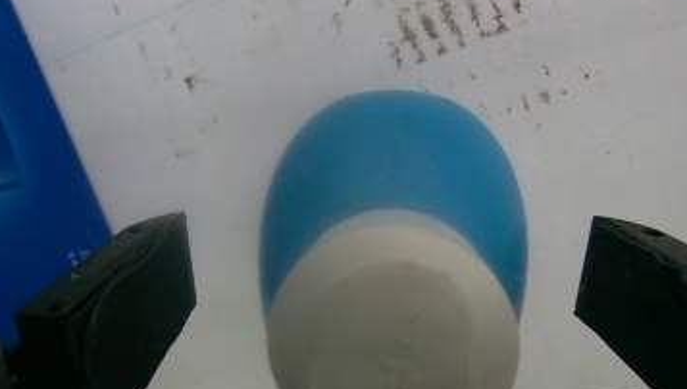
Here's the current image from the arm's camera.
Please report the distance between the lens and the surface at (478, 93).
(A) 226 mm
(B) 447 mm
A

For this image, determine the depth of the surface at (81, 33).
(A) 937 mm
(B) 1851 mm
(C) 240 mm
(D) 474 mm
C

How far from the camera would you say the surface at (260, 285) is?
(A) 253 mm
(B) 454 mm
A

the depth at the surface at (195, 245)?
(A) 256 mm
(B) 443 mm
A

Say the depth of the surface at (29, 56).
(A) 239 mm
(B) 461 mm
A

I want to know how far the surface at (260, 285) is from the surface at (81, 33).
(A) 180 mm
(B) 353 mm
A

So how far away from us is the surface at (243, 41) in this picture?
(A) 367 mm
(B) 581 mm
(C) 232 mm
C

what depth is the surface at (326, 24) at
(A) 112 mm
(B) 227 mm
(C) 459 mm
B

